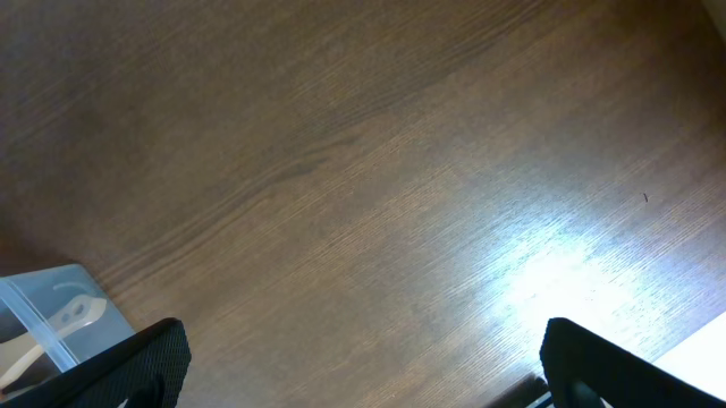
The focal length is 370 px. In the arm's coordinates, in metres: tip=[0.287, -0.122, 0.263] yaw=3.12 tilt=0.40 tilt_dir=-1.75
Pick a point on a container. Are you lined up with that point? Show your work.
Container: at (64, 323)
Going straight down, the gripper lands at: (342, 227)
Offset right in the image ~ -0.218 m
Offset up in the image ~ -0.069 m
Image right, in the arm's axes = (cos(yaw), sin(yaw)) = (cos(3.12), sin(3.12)) = (-1.000, 0.022)
Image up, in the arm's axes = (-sin(yaw), cos(yaw)) = (-0.022, -1.000)
Move = offset right * image right + offset up * image up = -0.218 * (-1.000, 0.022) + (-0.069) * (-0.022, -1.000) = (0.220, 0.064) m
Goal = tip + move = (0.287, -0.122) + (0.220, 0.064) = (0.507, -0.058) m
Length of the move = sqrt(0.220**2 + 0.064**2) = 0.229 m
Lined up (within 0.02 m)? 0.229 >= 0.02, so no
